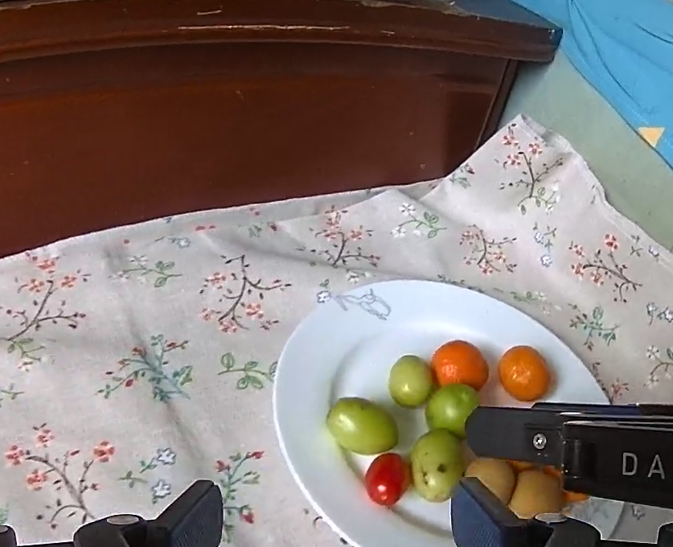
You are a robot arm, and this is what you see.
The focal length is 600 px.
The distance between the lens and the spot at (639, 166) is 377 mm.
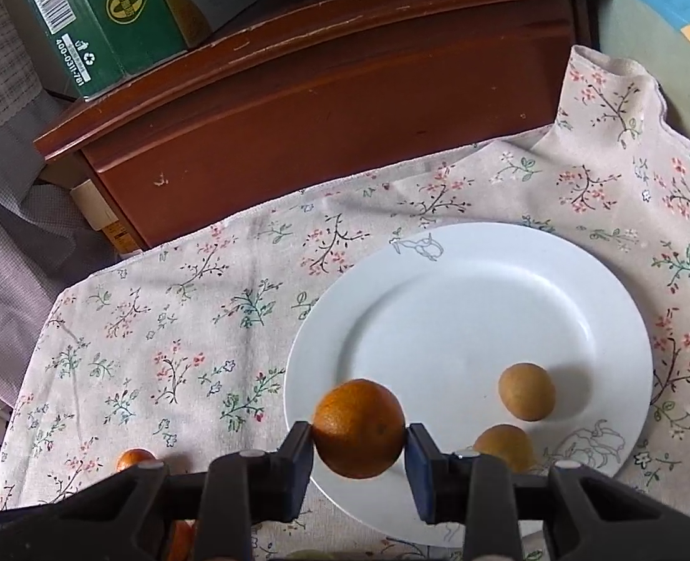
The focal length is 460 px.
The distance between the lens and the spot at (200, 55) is 301 mm.
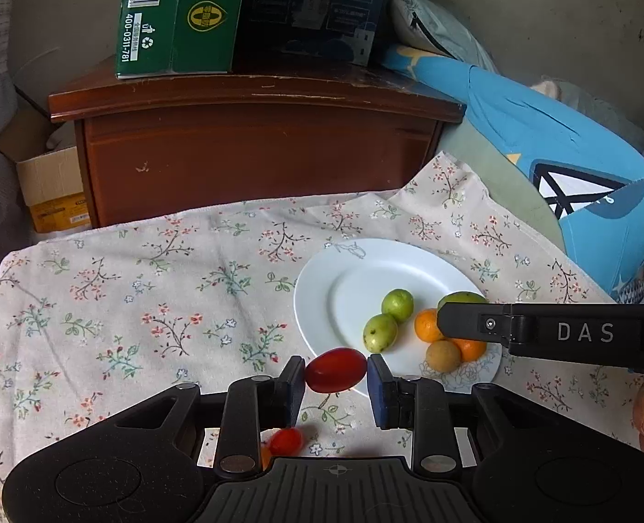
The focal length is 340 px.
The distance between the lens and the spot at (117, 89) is 246 mm.
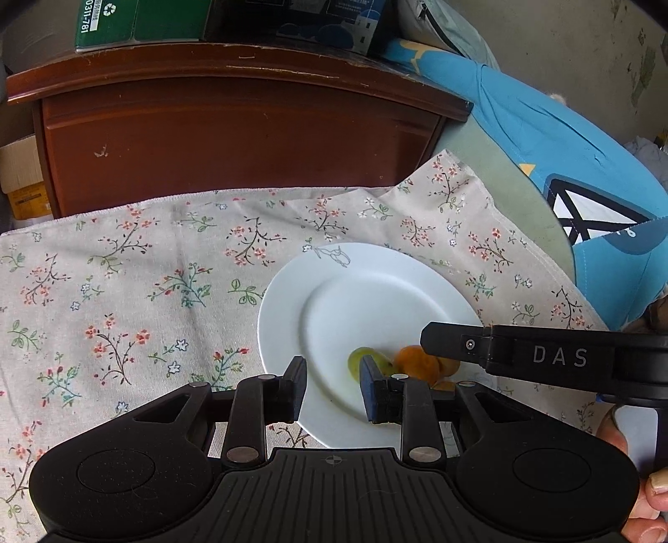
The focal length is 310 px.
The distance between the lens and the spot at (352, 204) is 360 mm.
